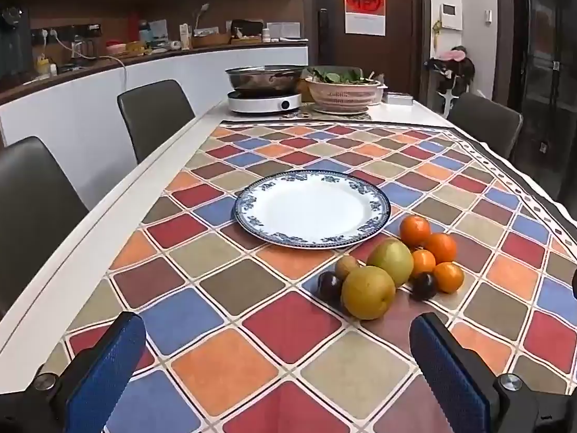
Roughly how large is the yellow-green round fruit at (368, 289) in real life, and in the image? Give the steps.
Actual size ~ 4.8 cm
Edges: (354, 316), (381, 268)
Apparent size = sqrt((381 - 354)**2 + (316 - 268)**2) = 55 px
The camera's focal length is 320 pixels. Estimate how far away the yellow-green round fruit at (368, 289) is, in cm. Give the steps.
Distance from the camera = focal length * actual size / apparent size = 320 * 4.8 / 55 = 27.9 cm
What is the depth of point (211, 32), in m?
2.05
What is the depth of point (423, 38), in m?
2.04
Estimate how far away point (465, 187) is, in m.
0.52
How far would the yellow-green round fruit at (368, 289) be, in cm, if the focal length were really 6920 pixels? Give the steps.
Distance from the camera = focal length * actual size / apparent size = 6920 * 4.8 / 55 = 603.9 cm
